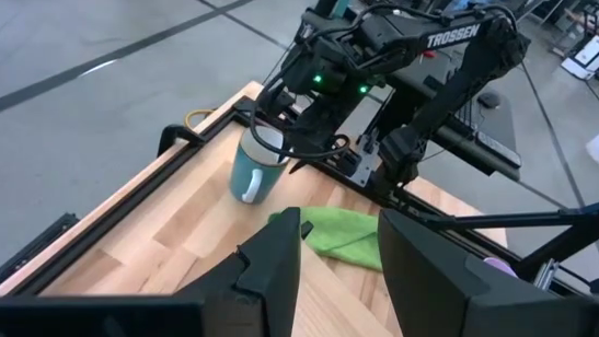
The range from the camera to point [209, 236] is 0.6 m.
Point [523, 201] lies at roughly 2.5 m from the camera.
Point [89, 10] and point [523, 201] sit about 3.3 m from each other.
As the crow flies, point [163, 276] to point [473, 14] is 0.6 m.
